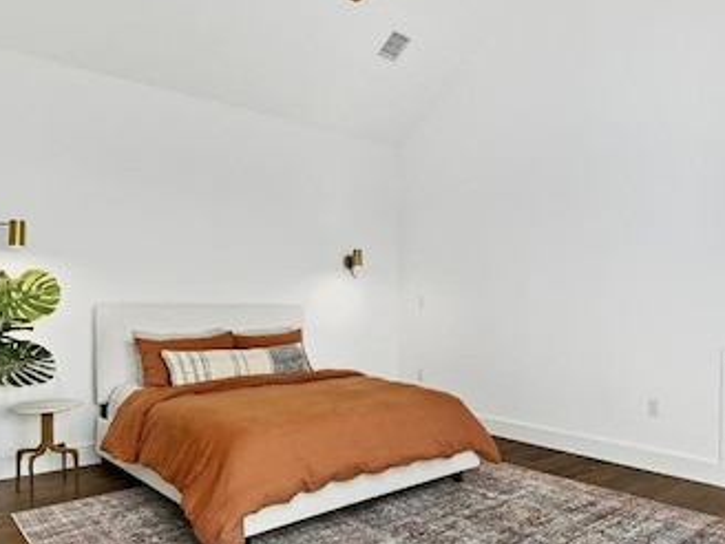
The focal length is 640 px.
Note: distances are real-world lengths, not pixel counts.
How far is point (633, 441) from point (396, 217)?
3.16 metres

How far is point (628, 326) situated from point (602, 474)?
3.38ft

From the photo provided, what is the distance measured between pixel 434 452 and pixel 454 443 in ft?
0.53

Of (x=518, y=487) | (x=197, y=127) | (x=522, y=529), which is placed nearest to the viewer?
(x=522, y=529)

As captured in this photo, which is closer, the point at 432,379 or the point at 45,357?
the point at 45,357

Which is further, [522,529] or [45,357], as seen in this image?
[45,357]

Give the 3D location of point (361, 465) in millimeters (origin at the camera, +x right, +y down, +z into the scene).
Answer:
(10, 987, 3238)

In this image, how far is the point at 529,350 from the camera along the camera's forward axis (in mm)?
4924

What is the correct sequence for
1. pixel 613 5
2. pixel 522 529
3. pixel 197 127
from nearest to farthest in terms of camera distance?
1. pixel 522 529
2. pixel 613 5
3. pixel 197 127

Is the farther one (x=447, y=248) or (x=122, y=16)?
(x=447, y=248)

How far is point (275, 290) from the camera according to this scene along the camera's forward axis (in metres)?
5.61

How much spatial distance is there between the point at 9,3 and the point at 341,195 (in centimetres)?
272

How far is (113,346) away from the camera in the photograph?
15.3 ft

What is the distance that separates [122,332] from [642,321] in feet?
11.8

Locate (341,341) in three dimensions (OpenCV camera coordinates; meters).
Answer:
(-0.16, 0.66, 5.98)

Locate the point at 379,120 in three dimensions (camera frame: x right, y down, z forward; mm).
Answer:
(191, -1354, 5936)

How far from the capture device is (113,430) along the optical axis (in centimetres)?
403

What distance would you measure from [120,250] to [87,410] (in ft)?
3.66

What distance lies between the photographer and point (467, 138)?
18.3ft

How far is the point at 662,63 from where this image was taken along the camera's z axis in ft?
13.3

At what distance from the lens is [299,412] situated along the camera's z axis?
11.1ft

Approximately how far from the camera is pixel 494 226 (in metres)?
5.27

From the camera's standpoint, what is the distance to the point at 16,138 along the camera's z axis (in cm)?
451
